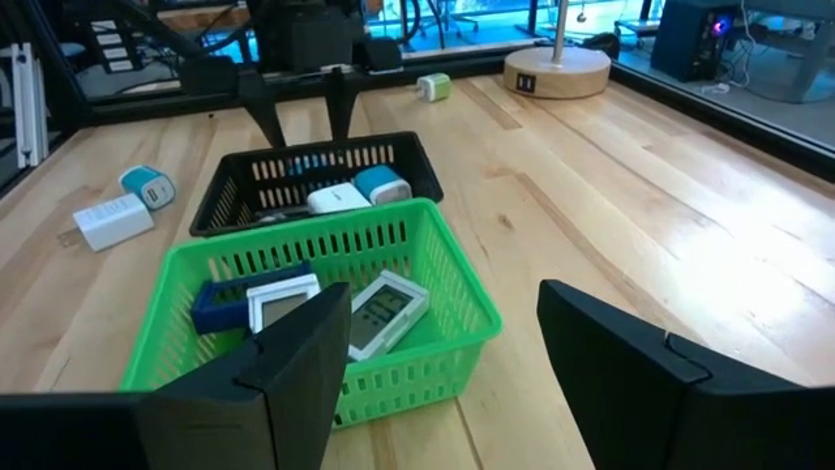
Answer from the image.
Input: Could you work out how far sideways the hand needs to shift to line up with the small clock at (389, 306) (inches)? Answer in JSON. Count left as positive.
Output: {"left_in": 1.0}
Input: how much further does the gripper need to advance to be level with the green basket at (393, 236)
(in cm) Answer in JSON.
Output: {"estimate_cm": 15.2}
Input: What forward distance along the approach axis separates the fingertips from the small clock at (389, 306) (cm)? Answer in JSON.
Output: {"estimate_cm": 12.0}
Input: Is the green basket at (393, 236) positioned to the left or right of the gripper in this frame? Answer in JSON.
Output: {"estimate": "left"}
